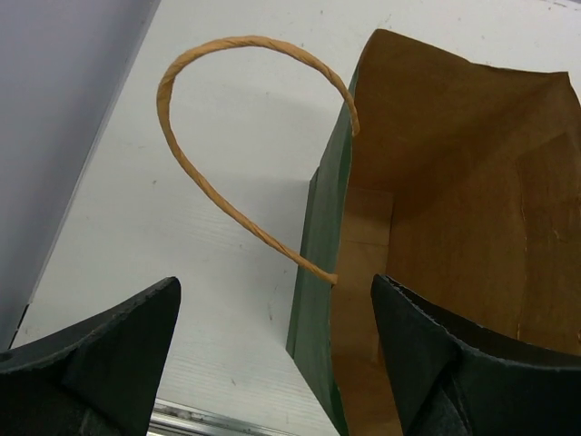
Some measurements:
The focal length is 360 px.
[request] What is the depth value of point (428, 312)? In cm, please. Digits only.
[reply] 10
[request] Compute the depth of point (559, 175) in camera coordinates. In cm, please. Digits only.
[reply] 21
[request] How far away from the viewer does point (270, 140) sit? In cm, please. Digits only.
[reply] 45
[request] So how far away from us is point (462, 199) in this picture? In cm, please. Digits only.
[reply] 30
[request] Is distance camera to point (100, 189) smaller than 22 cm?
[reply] no
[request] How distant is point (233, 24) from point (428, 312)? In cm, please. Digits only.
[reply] 49
